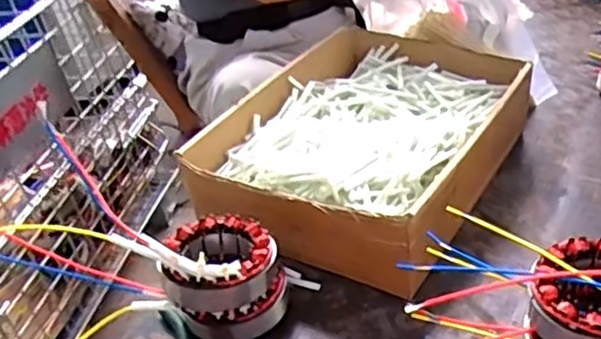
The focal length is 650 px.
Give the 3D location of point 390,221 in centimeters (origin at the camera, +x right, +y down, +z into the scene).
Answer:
(7.2, 4.1, 50.8)

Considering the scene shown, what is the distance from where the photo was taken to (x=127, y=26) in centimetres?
120.3

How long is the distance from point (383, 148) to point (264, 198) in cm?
12.5

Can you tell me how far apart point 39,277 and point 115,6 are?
0.473 m

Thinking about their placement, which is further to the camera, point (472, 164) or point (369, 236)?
point (472, 164)

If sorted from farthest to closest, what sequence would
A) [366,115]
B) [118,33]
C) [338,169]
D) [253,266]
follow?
[118,33] → [366,115] → [338,169] → [253,266]

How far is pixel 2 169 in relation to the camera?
1.059 metres

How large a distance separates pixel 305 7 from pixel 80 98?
487mm

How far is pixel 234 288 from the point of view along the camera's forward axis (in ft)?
1.604

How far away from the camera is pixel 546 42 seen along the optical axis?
36.22 inches

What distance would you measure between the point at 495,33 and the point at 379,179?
0.970 ft

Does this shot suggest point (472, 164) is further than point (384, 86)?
No

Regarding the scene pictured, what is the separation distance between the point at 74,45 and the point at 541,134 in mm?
881

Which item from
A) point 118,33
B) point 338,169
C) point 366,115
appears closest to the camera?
point 338,169

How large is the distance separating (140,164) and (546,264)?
3.797 feet

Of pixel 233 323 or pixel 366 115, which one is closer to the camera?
pixel 233 323

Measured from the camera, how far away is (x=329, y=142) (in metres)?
0.620

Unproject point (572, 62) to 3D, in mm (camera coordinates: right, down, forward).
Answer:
(368, -145, 853)

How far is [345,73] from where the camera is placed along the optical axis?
2.599 feet

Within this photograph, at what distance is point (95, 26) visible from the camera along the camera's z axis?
1.256 meters

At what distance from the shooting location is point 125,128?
138.5 centimetres

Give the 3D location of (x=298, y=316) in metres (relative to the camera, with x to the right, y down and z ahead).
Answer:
(0.000, 0.125, 0.554)

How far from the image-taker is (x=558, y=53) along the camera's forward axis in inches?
35.20
